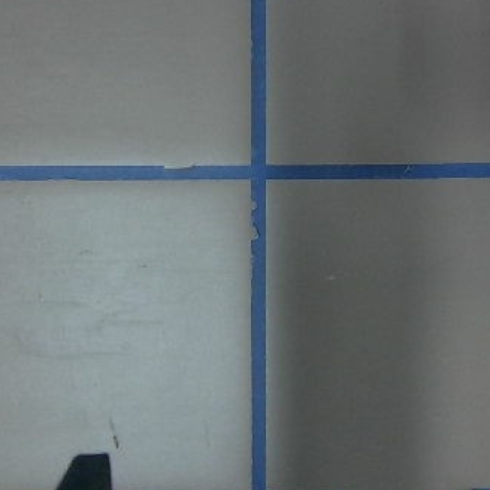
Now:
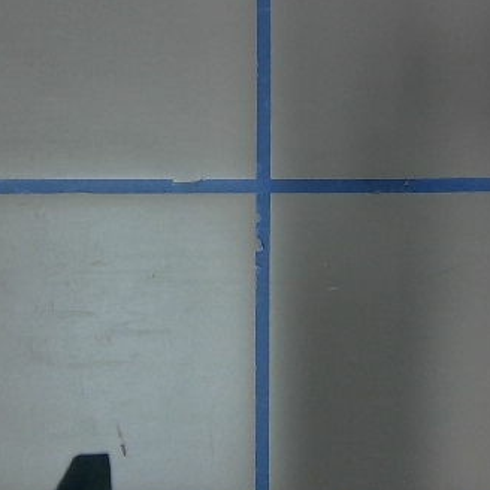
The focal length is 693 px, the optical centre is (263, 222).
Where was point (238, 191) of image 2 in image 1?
[232, 178]
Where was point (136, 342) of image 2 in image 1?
[128, 334]
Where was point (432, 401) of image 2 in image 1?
[432, 392]
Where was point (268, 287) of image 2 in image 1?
[263, 277]
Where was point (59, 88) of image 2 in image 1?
[43, 70]
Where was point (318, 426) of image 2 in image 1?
[316, 418]
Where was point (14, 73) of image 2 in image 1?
out of view
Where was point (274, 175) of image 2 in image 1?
[269, 161]
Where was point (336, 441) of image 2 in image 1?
[334, 433]
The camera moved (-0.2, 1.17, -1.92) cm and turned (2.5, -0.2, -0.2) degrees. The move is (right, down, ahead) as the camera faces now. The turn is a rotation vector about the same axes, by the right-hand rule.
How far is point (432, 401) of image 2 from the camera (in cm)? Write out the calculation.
Same point in image 1: (432, 392)
Lens distortion: small
Corrected for the turn = (432, 392) rotated by (-2.5, 0.2, 0.2) degrees = (436, 425)
Disparity in y = 425 − 401 = 24 px
Pixels from centre = 425 − 222 = 203 px
Depth = (focal length × move down − pixels from centre × move ahead) ÷ disparity = (693 × 1.17 − 203 × (-1.92)) ÷ 24 = (810.81 − (-389.76)) ÷ 24 = 1200.57 ÷ 24 = 50.0 cm
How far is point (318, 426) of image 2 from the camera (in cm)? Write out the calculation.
Same point in image 1: (316, 418)
Lens distortion: small
Corrected for the turn = (316, 418) rotated by (-2.5, 0.2, 0.2) degrees = (318, 451)
Disparity in y = 451 − 426 = 25 px
Pixels from centre = 451 − 222 = 229 px
Depth = (focal length × move down − pixels from centre × move ahead) ÷ disparity = (693 × 1.17 − 229 × (-1.92)) ÷ 25 = (810.81 − (-439.68)) ÷ 25 = 1250.49 ÷ 25 = 50.0 cm
